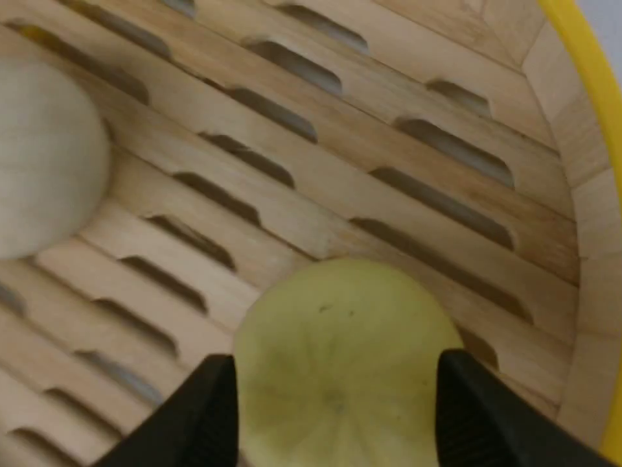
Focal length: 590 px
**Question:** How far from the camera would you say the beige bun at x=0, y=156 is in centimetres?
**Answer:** Roughly 14.9 centimetres

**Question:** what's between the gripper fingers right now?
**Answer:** a round, yellowish bun-like piece is between the fingers, though it's not clear if they're gripping it.

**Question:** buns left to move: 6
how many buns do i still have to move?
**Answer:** 6 buns

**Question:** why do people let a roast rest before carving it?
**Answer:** resting helps the meat hold on to its juices when you slice it.

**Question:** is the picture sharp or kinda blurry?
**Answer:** a bit soft and blurry

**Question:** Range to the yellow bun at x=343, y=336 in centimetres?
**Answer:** Roughly 12.6 centimetres

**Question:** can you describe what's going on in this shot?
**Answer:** a pair of dark gripper fingers is at the bottom of the view, over a round wooden basket with a slatted base. a yellowish bun-like piece sits by the fingers and a paler one is partly in view on the left. the basket's rim has a bright yellow edge on the right.

